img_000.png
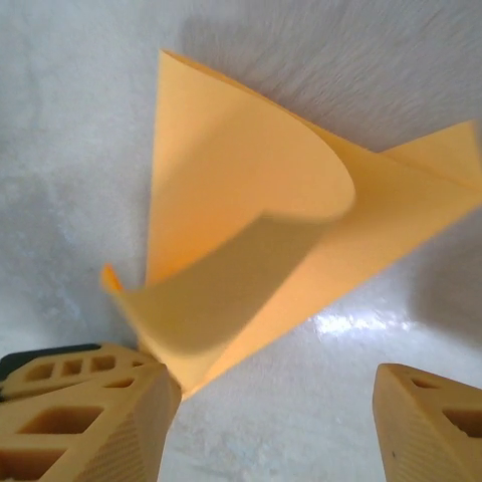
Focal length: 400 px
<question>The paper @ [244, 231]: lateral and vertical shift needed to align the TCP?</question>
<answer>0.3 inches left, 1.0 inches up</answer>
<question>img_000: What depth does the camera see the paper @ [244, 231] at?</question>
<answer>around 4.4 inches</answer>
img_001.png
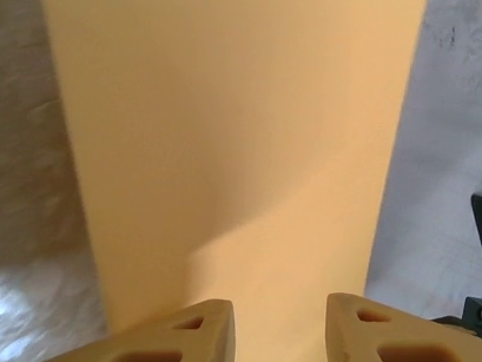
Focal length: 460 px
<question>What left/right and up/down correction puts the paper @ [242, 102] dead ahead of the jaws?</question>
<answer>0.4 inches left, 1.1 inches up</answer>
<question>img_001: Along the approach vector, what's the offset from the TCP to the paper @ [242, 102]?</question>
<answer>around 1.8 inches</answer>
